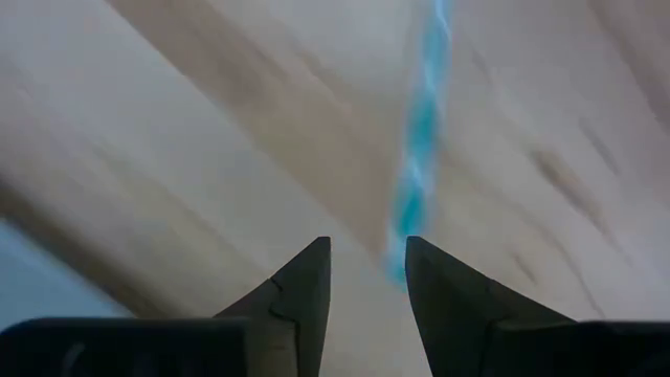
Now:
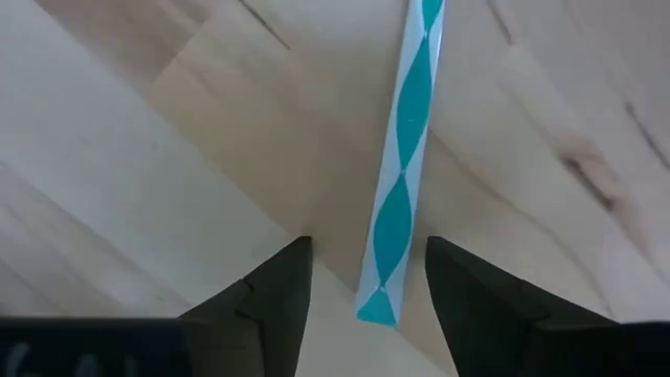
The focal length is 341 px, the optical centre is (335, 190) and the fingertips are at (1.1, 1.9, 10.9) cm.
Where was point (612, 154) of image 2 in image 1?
[575, 163]
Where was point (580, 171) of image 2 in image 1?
[553, 175]
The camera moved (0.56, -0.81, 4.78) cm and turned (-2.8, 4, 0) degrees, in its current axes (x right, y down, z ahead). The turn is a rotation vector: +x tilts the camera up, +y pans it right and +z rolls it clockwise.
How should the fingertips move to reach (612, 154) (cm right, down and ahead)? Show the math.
Same point in image 1: (575, 163)
Lens distortion: small
With the camera's turn undone = (575, 163) rotated by (2.8, -4, 0) degrees = (542, 148)
Parallax in x = 542 - 612 = -70 px
Pixels from centre = 542 - 335 = 207 px
Depth = (focal length × move right - pixels from centre × move ahead) / parallax = (341 × 0.56 - 207 × 4.78) / (-70) = (190.96 - 989.46) / (-70) = -798.5 / (-70) = 11.4 cm
Right of the camera = (x - centre x) × depth / focal length = (612 - 335) × 11.4 / 341 = 9.3 cm
Down from the camera = (y - centre y) × depth / focal length = (154 - 190) × 11.4 / 341 = -1.2 cm
Offset = (right, down, depth) - fingertips = (9.3, -1.2, 11.4) - (1.1, 1.9, 10.9) = (8.2, -3.1, 0.5) cm
Between the fingers? no
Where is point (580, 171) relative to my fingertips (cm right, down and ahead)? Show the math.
Same point in image 1: (553, 175)
Lens distortion: small
With the camera's turn undone = (553, 175) rotated by (2.8, -4, 0) degrees = (521, 159)
Parallax in x = 521 - 580 = -59 px
Pixels from centre = 521 - 335 = 186 px
Depth = (focal length × move right - pixels from centre × move ahead) / parallax = (341 × 0.56 - 186 × 4.78) / (-59) = (190.96 - 889.08) / (-59) = -698.12 / (-59) = 11.8 cm
Right of the camera = (x - centre x) × depth / focal length = (580 - 335) × 11.8 / 341 = 8.5 cm
Down from the camera = (y - centre y) × depth / focal length = (171 - 190) × 11.8 / 341 = -0.7 cm
Offset = (right, down, depth) - fingertips = (8.5, -0.7, 11.8) - (1.1, 1.9, 10.9) = (7.4, -2.6, 0.9) cm
Between the fingers? no
